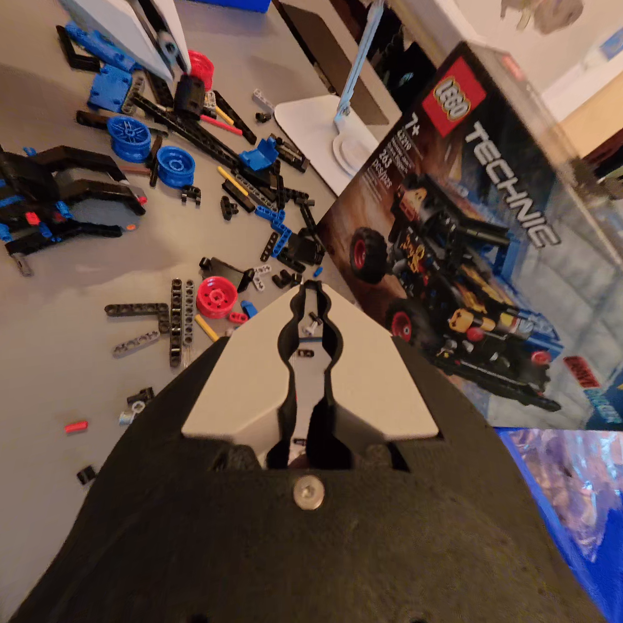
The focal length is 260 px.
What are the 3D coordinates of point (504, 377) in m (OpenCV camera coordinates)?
(0.155, 0.053, 0.210)

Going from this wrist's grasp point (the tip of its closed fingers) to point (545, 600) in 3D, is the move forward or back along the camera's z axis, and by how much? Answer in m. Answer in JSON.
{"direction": "back", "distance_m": 0.114}

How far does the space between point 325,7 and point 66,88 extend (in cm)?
55.5

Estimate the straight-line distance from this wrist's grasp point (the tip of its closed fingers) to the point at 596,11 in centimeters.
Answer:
32.8

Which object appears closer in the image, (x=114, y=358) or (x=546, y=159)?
(x=546, y=159)

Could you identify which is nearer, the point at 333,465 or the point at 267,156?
the point at 333,465

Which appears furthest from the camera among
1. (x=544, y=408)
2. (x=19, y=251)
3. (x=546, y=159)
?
(x=544, y=408)

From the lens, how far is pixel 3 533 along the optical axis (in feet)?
0.45

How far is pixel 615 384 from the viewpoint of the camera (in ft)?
0.53

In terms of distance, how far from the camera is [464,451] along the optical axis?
2.37 inches

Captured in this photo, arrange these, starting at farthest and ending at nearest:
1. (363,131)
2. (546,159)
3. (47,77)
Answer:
(363,131) → (47,77) → (546,159)

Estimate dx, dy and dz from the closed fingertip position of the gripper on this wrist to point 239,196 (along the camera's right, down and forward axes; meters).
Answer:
(-0.074, -0.103, 0.116)

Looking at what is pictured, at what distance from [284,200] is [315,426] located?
238 mm

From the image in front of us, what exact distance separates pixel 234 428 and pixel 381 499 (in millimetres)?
36

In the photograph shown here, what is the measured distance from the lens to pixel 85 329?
0.18 meters

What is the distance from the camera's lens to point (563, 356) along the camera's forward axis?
0.18 m

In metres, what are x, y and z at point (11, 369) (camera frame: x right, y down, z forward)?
(-0.183, 0.035, 0.159)

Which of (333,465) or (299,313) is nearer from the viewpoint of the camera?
(299,313)

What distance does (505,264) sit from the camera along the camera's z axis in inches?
7.09

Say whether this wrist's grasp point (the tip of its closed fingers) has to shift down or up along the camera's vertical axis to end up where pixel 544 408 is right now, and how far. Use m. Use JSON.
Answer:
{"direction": "down", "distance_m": 0.088}

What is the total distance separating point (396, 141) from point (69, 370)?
0.28 meters

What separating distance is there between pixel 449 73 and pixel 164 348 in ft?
0.88

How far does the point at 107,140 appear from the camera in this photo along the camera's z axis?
23.2cm

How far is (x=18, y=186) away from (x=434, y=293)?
280 mm

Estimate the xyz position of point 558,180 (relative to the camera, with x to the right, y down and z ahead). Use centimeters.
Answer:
(13.8, -7.3, 14.6)

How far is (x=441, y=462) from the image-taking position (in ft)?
0.19

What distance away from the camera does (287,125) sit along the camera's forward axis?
1.134 feet
